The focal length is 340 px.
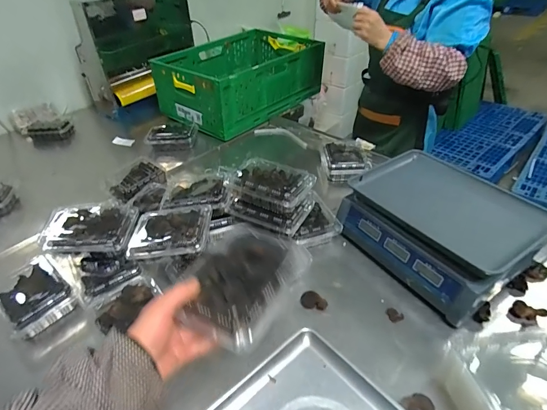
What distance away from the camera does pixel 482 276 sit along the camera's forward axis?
576mm

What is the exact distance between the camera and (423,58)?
0.923m

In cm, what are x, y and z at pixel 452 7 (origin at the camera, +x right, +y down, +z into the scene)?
(46.6, -51.7, 91.2)

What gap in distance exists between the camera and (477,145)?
2153 millimetres

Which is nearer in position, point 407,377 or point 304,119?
point 407,377

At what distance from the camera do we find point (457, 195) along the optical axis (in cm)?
72.6

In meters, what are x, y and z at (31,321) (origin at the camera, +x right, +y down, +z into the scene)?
(-0.461, 0.223, 0.613)

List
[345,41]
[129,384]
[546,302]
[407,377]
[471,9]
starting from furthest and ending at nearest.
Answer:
[345,41] > [471,9] > [546,302] > [407,377] > [129,384]

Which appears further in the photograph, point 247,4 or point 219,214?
point 247,4

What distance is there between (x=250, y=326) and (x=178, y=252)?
0.347m

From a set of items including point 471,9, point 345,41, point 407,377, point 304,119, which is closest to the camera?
point 407,377

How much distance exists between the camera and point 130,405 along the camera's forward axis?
0.298 m

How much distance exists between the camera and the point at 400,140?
1.172 metres

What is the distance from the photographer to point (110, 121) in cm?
138.5

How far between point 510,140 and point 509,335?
2.051 meters

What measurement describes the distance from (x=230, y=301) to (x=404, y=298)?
16.80 inches

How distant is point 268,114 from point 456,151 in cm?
140.1

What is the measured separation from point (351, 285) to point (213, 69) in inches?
45.62

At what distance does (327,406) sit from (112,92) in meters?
1.380

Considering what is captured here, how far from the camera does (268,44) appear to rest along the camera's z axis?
1.566 meters

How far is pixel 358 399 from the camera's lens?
0.440 metres

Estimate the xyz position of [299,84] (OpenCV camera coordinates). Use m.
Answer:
(0.100, -0.477, 1.344)

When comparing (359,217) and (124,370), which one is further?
(359,217)
